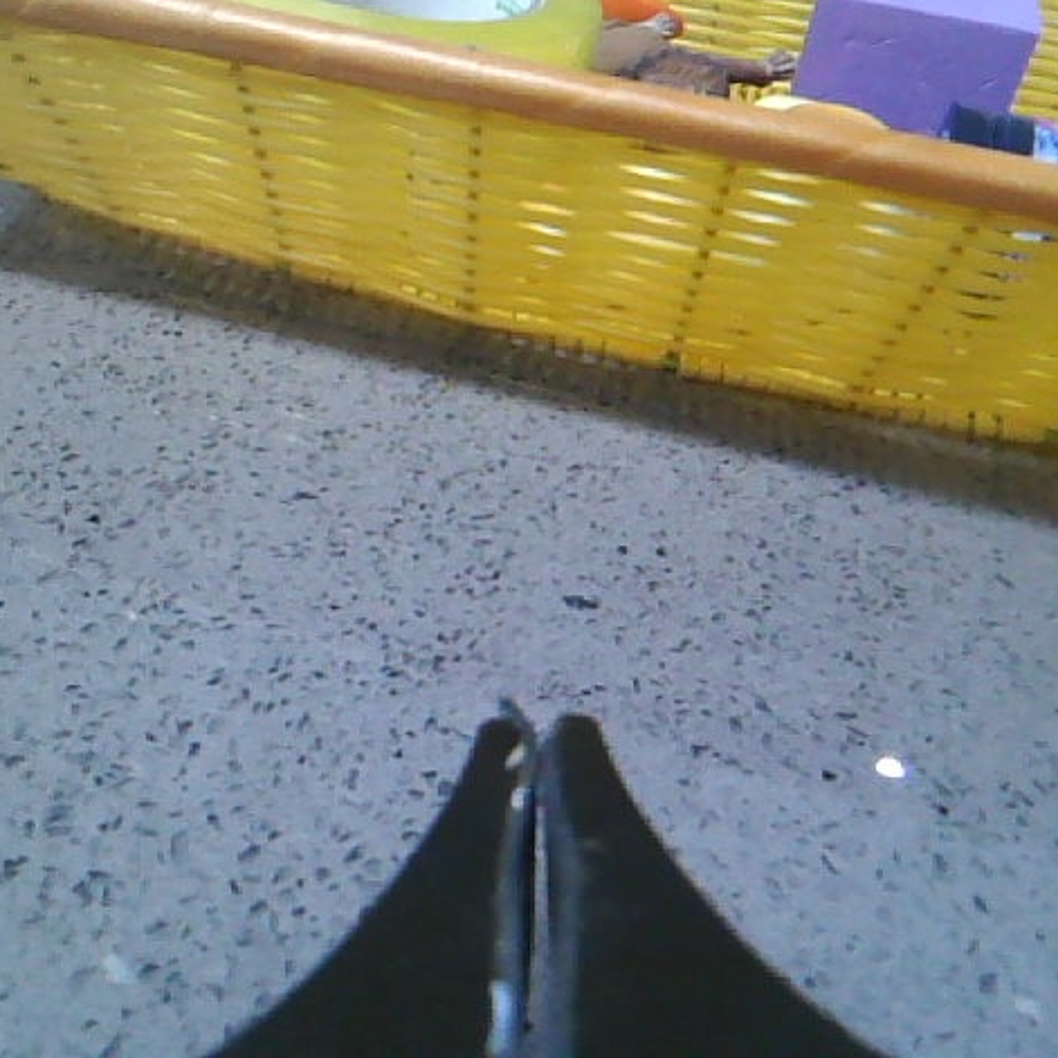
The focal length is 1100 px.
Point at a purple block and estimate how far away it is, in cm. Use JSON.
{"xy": [897, 48], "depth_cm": 31.7}
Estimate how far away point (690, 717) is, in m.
0.184
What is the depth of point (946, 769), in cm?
18.4
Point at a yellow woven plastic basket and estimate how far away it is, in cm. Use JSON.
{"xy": [807, 254], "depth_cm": 20.7}
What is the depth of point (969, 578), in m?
0.221
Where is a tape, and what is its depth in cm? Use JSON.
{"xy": [533, 19], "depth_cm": 27.3}
